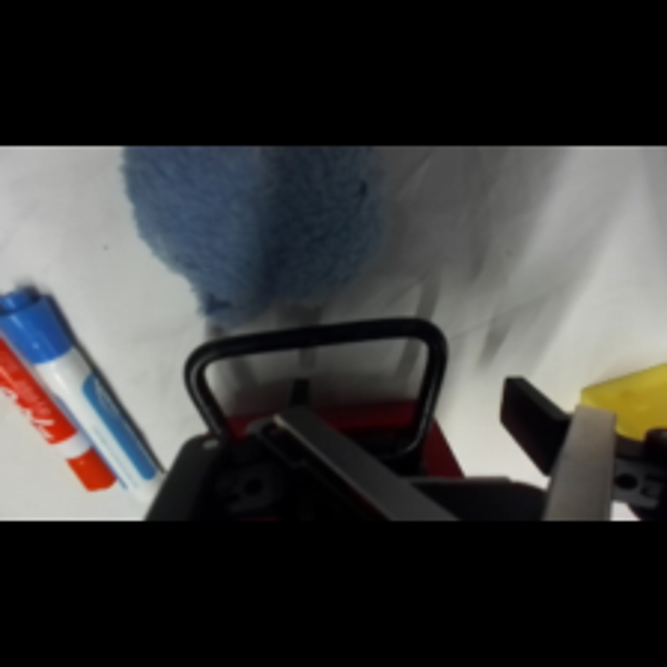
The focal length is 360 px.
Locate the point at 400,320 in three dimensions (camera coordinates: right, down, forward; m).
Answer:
(0.024, -0.007, 0.134)

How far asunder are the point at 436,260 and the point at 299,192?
84 millimetres

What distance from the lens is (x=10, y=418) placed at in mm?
185

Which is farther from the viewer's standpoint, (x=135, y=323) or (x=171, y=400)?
(x=171, y=400)

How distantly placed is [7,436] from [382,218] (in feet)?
0.730

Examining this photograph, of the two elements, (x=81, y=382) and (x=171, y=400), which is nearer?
(x=81, y=382)

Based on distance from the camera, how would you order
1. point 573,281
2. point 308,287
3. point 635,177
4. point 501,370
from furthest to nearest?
1. point 501,370
2. point 573,281
3. point 635,177
4. point 308,287

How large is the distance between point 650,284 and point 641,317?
18 mm

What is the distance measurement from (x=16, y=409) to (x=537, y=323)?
265mm

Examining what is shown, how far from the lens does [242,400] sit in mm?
189

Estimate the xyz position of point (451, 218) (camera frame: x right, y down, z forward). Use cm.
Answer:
(4.8, -4.9, 14.9)

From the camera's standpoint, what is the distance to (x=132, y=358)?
6.75 inches

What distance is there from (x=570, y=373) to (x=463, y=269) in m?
0.094

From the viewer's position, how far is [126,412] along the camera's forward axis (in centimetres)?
18.7

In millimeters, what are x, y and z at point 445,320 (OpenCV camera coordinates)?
(53, -9, 173)

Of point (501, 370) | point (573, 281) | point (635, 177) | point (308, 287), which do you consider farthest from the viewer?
point (501, 370)

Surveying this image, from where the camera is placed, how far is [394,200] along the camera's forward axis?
0.144 meters

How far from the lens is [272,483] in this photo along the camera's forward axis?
0.103m

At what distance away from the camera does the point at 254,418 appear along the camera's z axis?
0.189 metres

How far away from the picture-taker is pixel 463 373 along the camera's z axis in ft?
0.625

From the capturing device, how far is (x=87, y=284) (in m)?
0.152

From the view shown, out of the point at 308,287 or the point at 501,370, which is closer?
the point at 308,287

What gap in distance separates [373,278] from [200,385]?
85 mm
